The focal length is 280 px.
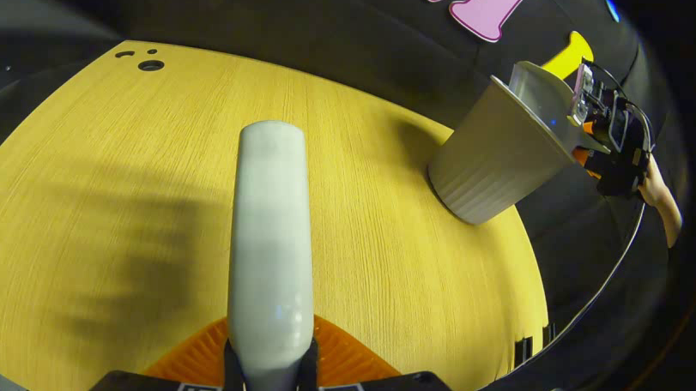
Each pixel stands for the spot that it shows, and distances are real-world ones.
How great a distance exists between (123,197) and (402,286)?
0.363 m

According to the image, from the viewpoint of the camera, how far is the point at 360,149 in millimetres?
473

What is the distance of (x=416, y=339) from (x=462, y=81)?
1.995ft

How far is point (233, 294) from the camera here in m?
0.103

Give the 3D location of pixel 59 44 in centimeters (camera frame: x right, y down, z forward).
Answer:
(-56.9, -39.0, 24.0)

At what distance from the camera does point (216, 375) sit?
7.3cm

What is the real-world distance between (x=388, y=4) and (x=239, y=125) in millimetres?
399

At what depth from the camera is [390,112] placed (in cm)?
62.1

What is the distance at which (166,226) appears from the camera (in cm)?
23.6

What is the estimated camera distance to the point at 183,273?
0.719 ft

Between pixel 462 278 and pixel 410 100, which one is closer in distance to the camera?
pixel 462 278

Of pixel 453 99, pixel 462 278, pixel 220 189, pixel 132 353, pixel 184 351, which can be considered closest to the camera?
pixel 184 351

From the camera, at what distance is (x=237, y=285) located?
10.4cm

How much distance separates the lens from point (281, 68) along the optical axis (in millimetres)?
544

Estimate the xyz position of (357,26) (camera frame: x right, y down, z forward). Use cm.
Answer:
(4.7, -38.0, 45.8)

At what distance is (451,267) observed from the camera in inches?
16.03

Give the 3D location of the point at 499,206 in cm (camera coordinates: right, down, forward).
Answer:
(28.2, 2.2, 44.7)

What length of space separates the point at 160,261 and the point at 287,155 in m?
0.192

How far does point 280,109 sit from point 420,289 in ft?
1.282

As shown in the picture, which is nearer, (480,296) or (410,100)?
(480,296)

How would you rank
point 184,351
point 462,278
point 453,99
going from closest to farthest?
point 184,351 < point 462,278 < point 453,99

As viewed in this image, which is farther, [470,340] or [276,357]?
[470,340]

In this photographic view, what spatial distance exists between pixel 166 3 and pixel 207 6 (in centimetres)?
9.3
